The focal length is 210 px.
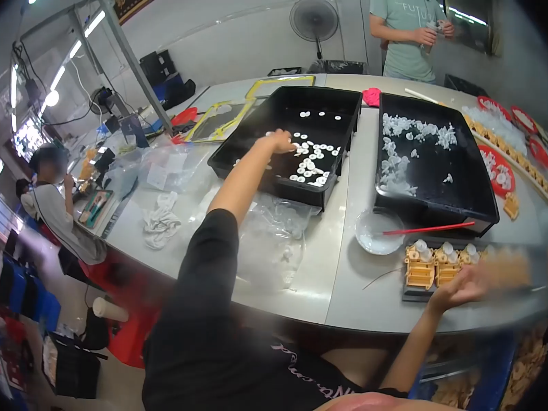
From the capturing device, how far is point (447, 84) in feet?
3.398

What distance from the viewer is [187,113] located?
99.7 cm

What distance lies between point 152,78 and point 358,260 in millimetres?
2829

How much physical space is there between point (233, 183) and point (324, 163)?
0.320 meters

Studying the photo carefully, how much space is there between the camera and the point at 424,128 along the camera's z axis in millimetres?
588

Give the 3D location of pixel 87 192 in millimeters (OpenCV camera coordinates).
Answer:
(-1026, -69, 823)

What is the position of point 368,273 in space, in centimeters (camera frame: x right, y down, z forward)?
(20.0, 14.3, 39.6)

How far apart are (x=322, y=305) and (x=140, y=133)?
109.5 cm

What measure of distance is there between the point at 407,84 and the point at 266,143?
949mm

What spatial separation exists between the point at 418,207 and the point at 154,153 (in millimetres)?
866

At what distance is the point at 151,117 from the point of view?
952mm

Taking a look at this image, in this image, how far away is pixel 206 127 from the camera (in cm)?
88.1

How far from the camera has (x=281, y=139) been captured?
516 millimetres

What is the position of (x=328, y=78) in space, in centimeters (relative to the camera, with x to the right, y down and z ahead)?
(30.2, -68.5, 96.3)

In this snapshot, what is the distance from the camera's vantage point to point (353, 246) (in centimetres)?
44.4

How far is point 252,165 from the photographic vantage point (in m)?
0.403

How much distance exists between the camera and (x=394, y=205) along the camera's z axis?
0.386 m

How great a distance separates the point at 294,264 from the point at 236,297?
14.2cm
